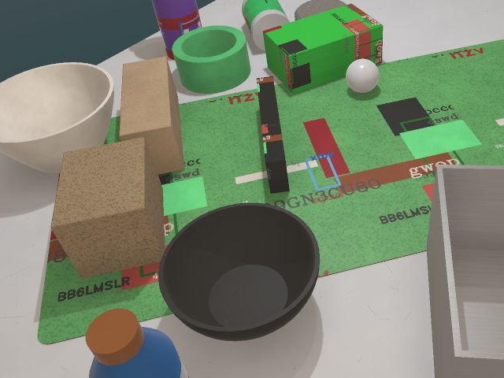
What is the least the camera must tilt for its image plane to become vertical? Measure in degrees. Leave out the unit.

43

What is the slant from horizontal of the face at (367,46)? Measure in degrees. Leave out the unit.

90

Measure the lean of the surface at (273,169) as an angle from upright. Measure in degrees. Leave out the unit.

0

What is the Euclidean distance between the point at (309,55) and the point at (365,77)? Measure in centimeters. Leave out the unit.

8

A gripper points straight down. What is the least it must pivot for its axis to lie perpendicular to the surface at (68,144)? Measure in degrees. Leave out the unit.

67

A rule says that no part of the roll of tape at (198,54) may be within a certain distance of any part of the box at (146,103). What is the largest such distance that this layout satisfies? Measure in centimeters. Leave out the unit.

2

